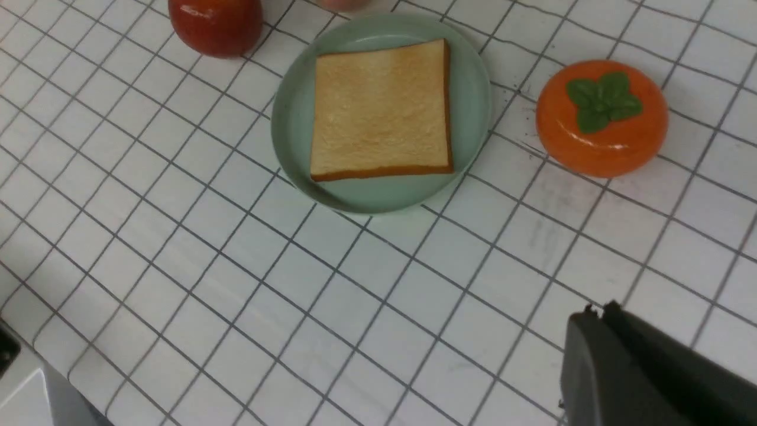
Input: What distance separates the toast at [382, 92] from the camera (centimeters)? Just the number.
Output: 44.4
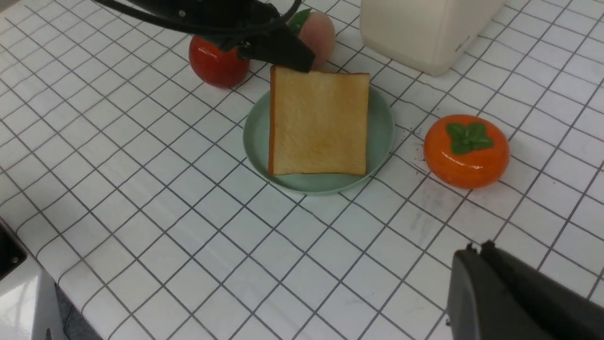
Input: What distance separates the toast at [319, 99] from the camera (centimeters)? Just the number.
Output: 48.1
